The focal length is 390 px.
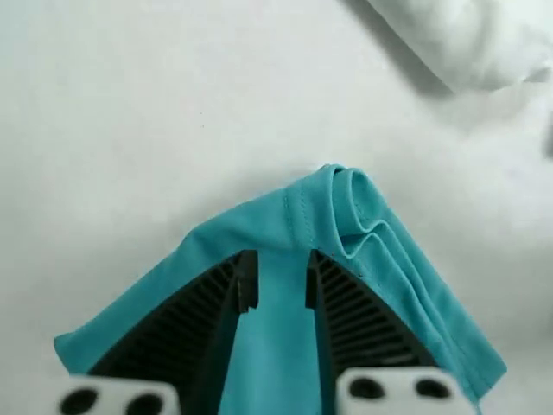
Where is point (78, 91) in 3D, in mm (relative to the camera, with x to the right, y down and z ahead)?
(-105, -62, 208)

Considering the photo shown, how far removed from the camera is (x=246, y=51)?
0.672 feet

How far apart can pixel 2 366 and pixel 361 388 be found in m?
0.22

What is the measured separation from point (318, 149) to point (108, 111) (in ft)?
0.37

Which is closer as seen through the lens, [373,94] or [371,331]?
[371,331]

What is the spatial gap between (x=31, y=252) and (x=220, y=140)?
118 mm

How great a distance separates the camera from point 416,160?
20.2 cm

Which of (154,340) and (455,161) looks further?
(455,161)

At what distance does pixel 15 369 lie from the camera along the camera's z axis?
21.1 centimetres

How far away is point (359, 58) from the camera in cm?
20.3

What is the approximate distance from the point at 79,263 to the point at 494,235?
8.58 inches

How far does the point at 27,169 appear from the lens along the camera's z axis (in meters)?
0.21

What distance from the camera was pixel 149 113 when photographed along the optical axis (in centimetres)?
20.7

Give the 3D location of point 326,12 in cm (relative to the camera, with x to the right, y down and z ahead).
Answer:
(2.6, -10.1, 20.3)

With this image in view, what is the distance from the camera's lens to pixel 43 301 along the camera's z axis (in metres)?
0.21

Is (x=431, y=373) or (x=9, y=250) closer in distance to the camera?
(x=431, y=373)

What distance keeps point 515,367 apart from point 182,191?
0.643 feet

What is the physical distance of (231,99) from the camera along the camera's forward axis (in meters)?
0.20

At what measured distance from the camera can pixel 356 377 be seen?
3.01 inches

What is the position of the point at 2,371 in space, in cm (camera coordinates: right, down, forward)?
(-14.9, 8.9, 21.1)

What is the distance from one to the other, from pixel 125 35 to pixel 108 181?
0.08 metres
